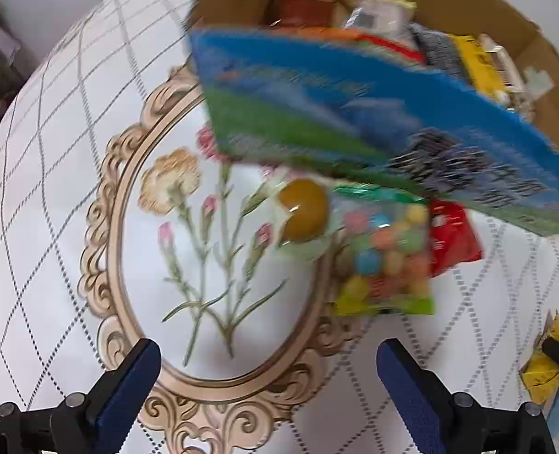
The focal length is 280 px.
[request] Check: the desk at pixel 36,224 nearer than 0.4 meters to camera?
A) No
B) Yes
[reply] B) Yes
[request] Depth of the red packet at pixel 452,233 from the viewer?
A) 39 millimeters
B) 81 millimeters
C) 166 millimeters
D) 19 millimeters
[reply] C) 166 millimeters
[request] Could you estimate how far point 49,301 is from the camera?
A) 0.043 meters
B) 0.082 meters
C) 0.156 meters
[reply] C) 0.156 meters
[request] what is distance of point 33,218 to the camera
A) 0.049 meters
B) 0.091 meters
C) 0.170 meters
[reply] C) 0.170 meters
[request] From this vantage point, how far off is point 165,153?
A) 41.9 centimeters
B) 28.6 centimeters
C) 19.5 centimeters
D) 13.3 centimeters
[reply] C) 19.5 centimeters
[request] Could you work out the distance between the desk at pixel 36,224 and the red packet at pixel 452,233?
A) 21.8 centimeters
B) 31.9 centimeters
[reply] B) 31.9 centimeters
